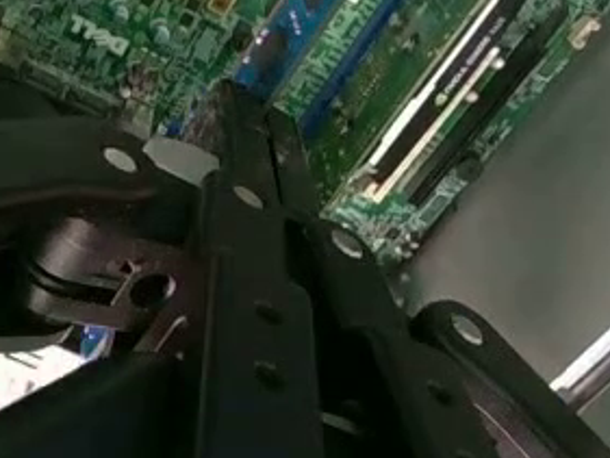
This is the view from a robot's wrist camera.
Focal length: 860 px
What's the distance between point (509, 166) and point (600, 402)? I need it in millimetres. Return JSON. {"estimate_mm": 142}
Point (85, 27) is how far from the camera? I need it in millimetres. Return JSON. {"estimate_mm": 354}
Which is closer: point (513, 226), point (146, 257)? Return JSON. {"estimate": "point (146, 257)"}
Point (600, 402) or point (524, 309): which one is farther away from the camera? Return JSON. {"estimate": "point (524, 309)"}
Would you say point (509, 166) sits under 300 millimetres away from the camera? Return JSON. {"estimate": false}
How far does point (456, 207) lie from the point of view of this shot? I need it in millimetres. Return JSON. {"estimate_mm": 416}
how far is it point (524, 309) to point (456, 207)
I need it in millimetres. Return JSON. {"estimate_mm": 87}
